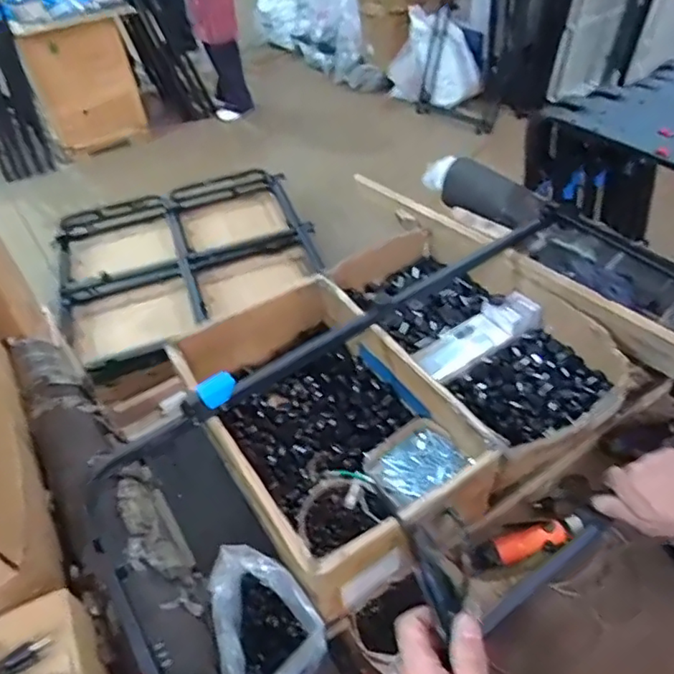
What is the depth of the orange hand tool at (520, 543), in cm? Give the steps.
Opposite edges: (470, 560), (581, 519)
True size across the line of sight: about 19.3 cm
Size in the image = sqrt((581 - 470)^2 + (560 - 519)^2) = 118 px
Focal length: about 560 px
Distance = focal length * true size / size in the image = 560 * 19.3 / 118 = 91.6 cm
